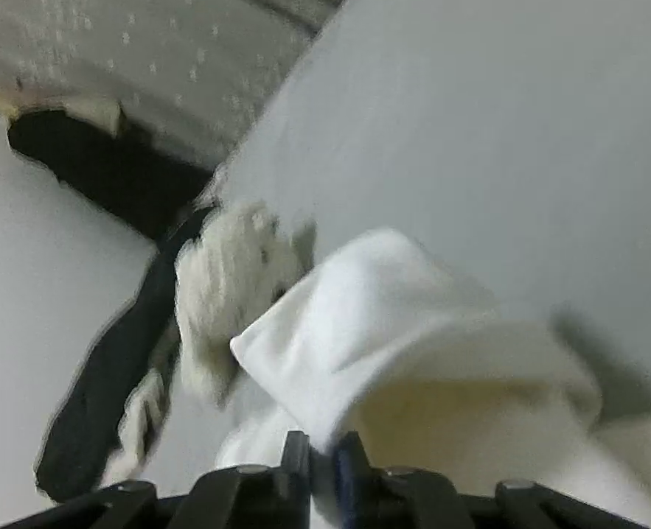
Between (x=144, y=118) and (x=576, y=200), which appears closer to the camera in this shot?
(x=576, y=200)

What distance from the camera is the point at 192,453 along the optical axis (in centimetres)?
61.4

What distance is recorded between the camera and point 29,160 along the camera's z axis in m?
2.381

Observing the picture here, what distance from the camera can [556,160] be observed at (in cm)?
28.6

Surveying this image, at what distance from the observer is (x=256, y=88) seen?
2.301 m

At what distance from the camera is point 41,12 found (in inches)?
80.15

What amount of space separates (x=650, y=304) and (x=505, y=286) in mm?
94

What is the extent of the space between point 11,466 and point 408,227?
1.804 meters

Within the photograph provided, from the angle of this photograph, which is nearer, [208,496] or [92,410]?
[208,496]

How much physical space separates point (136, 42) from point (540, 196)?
7.515ft

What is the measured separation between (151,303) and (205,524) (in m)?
0.965

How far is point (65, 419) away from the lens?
0.911 m

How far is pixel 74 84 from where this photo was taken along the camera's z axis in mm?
2285

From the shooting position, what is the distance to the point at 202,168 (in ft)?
8.513

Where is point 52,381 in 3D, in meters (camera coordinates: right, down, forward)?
(-1.036, 0.425, 1.870)

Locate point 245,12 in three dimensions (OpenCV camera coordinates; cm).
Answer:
(-31.9, -103.6, 207.1)

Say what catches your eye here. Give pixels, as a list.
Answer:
- sleeve (387, 326)

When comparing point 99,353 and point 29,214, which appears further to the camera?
point 29,214
